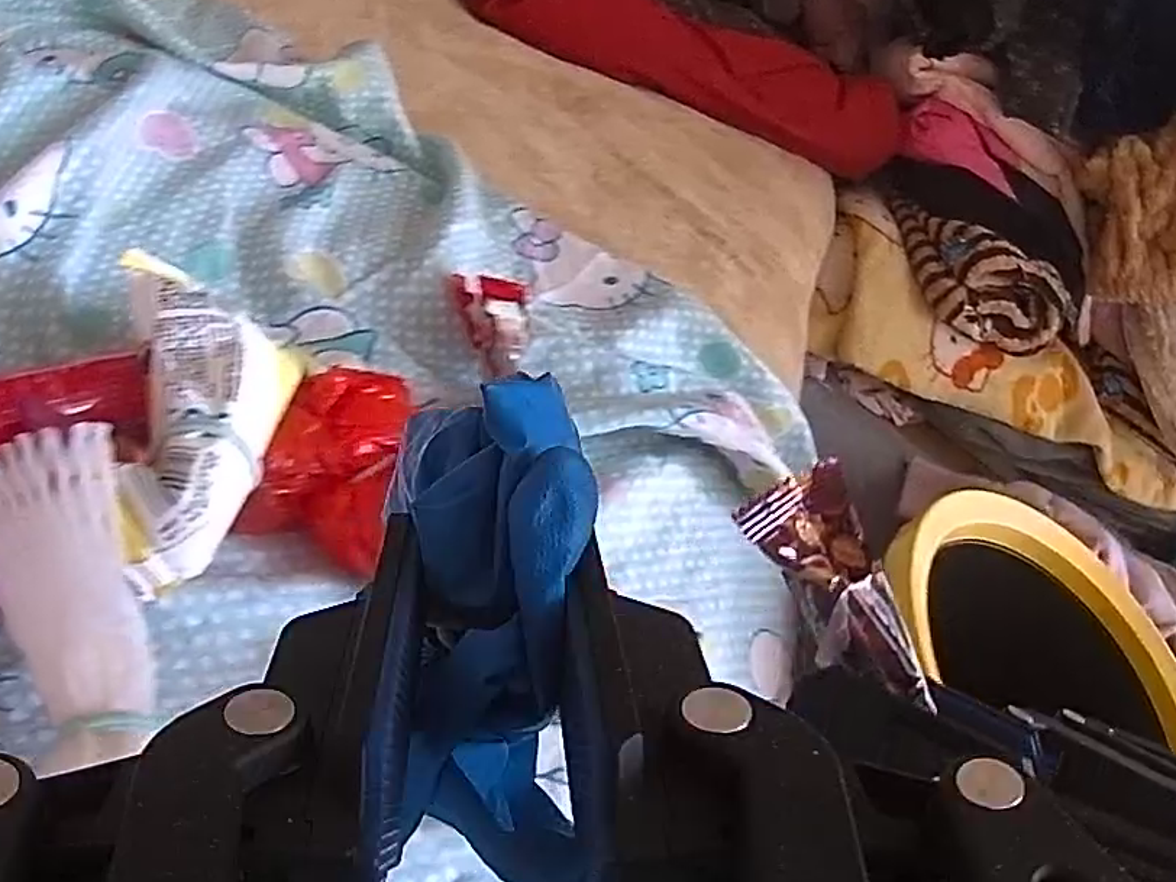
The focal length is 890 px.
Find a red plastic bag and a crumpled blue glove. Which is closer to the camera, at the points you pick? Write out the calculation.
Red plastic bag: at (333, 448), depth ≈ 27.5 cm
Crumpled blue glove: at (507, 513), depth ≈ 10.6 cm
Compare the depths: 10.6 < 27.5
Closer to the camera: crumpled blue glove
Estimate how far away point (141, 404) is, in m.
0.261
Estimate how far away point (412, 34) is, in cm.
72.1
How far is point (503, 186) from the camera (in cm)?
55.9
